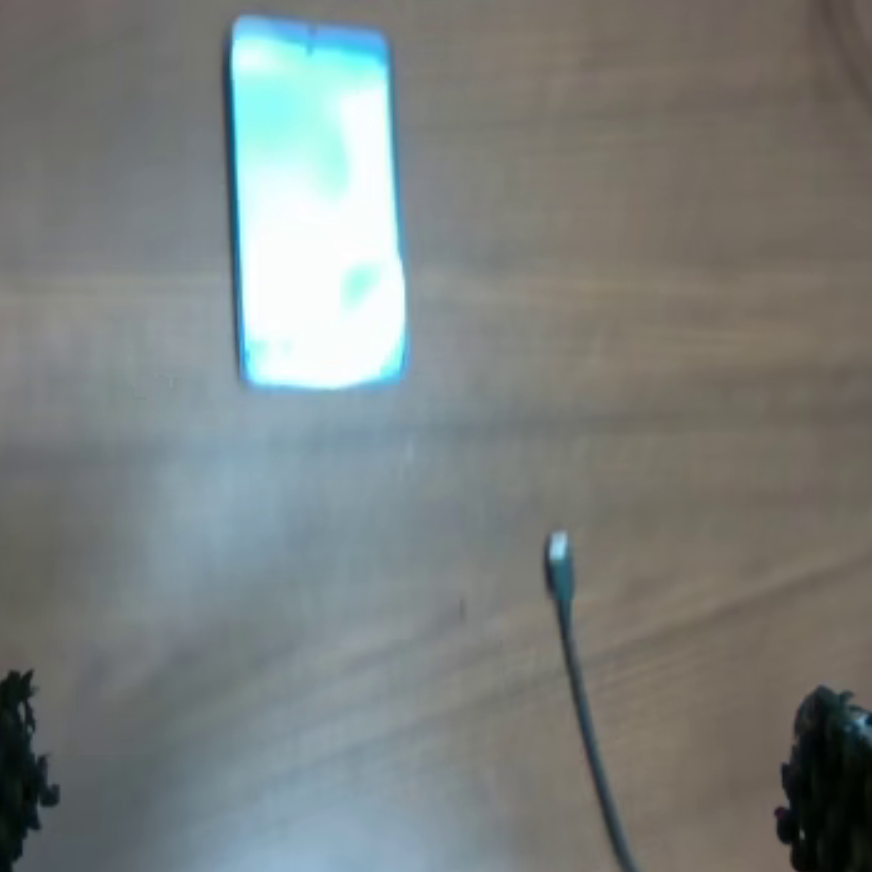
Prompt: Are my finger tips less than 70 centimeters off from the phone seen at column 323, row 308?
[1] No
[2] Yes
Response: 2

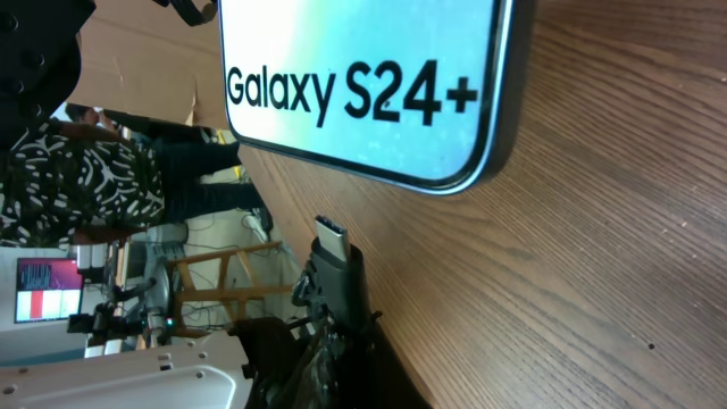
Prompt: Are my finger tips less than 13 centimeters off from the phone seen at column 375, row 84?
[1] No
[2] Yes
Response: 2

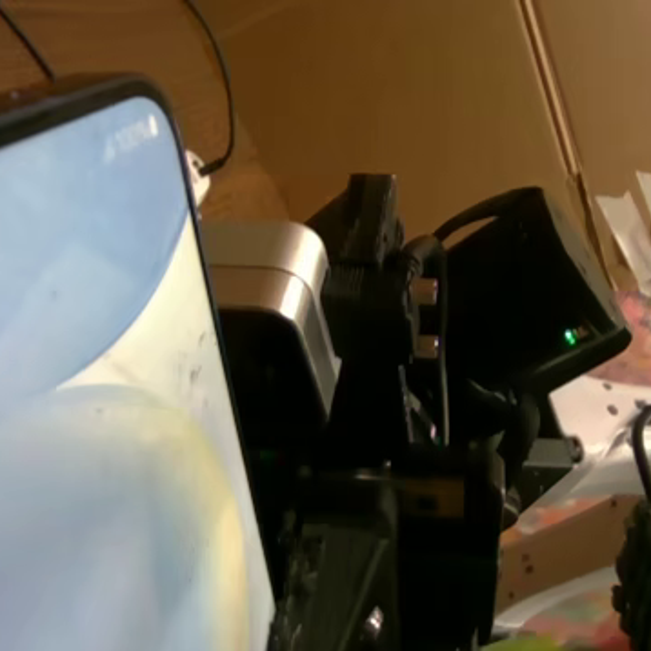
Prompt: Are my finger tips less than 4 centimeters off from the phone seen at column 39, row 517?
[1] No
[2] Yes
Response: 1

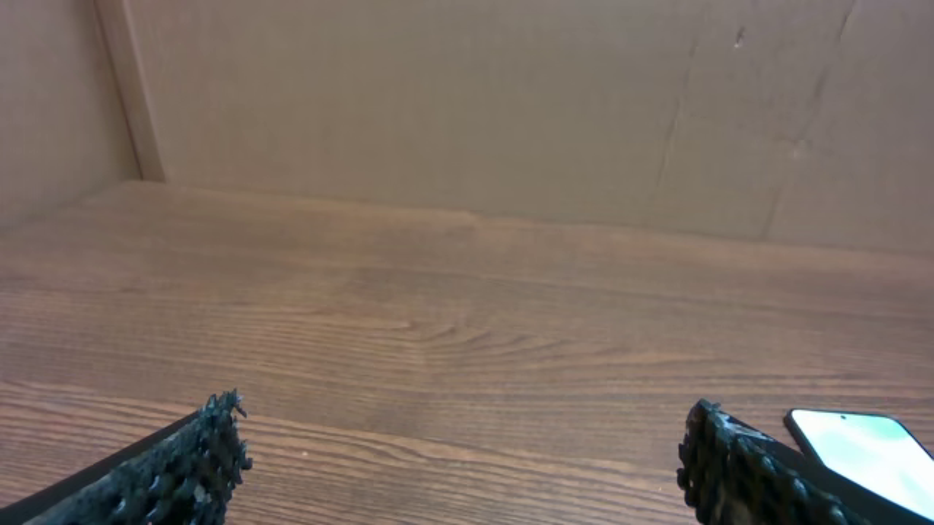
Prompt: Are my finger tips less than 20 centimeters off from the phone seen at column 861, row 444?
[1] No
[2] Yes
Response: 1

